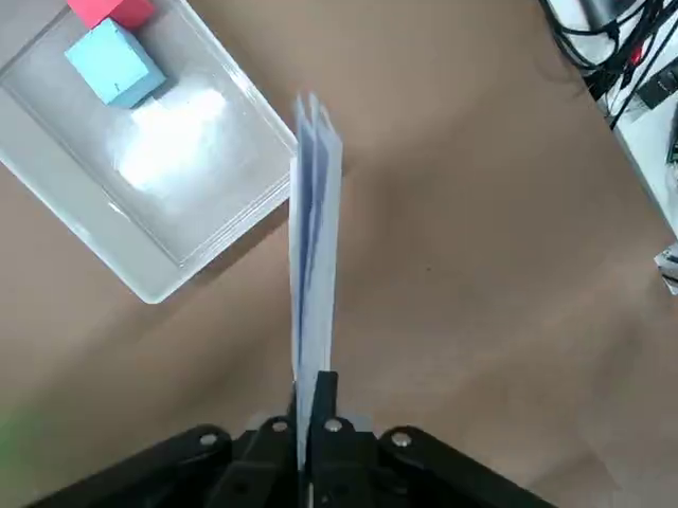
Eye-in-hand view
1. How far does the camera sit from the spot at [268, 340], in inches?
Approximately 22.9 in.
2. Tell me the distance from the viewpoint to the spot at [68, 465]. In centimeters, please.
Approximately 61.1 cm.
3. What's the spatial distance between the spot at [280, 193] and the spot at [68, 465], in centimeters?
Approximately 52.8 cm.
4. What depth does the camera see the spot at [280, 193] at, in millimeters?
Approximately 488 mm.
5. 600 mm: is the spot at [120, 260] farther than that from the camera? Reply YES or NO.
NO.
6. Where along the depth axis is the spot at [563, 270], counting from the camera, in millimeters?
Approximately 586 mm.
